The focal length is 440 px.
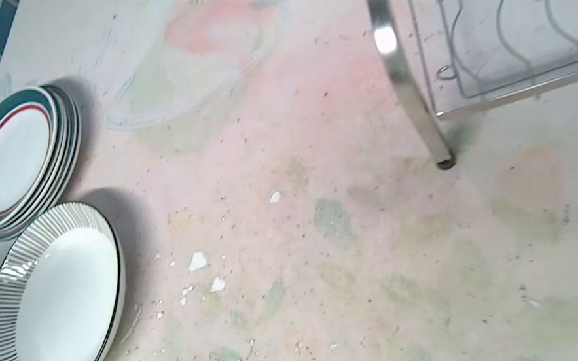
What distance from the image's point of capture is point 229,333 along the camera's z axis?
1.338 ft

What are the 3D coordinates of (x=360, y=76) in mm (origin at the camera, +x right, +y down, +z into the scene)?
(70, -94, 421)

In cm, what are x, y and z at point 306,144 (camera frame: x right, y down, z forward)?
(1.8, -3.3, 42.8)

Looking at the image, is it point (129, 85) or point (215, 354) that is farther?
point (129, 85)

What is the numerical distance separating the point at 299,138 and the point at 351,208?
8.9 cm

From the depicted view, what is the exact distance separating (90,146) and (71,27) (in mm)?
230

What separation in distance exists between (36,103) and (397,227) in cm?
50.3

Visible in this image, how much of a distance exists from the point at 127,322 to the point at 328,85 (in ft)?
1.00

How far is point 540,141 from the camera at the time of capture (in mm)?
328

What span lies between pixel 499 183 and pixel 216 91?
12.38 inches

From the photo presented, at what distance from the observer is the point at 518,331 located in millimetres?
301

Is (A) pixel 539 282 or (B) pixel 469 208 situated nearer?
(A) pixel 539 282

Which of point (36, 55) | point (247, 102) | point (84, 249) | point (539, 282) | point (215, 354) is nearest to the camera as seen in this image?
point (539, 282)

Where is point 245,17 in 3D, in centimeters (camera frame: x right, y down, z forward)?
(-5.0, -18.2, 52.2)

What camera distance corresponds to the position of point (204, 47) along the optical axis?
540 millimetres

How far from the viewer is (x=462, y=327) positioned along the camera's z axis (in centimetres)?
31.8

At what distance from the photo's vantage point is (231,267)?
0.43m

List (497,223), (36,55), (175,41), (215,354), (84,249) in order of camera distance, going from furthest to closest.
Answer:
(36,55) > (175,41) > (84,249) > (215,354) > (497,223)

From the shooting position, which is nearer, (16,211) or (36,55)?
(16,211)

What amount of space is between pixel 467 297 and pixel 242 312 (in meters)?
0.20

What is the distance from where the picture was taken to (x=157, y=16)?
0.60 m

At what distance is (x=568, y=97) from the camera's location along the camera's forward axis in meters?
0.33

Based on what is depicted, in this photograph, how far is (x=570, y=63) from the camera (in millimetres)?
332
